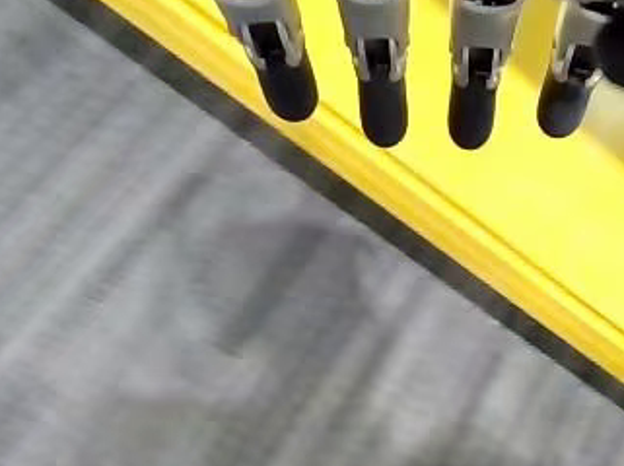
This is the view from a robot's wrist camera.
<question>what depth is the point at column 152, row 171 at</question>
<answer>The camera is 63.0 cm from the point at column 152, row 171.</answer>
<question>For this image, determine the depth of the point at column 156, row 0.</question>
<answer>About 44.4 cm.</answer>
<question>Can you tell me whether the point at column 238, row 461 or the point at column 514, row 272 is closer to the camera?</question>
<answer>The closer one is the point at column 514, row 272.</answer>
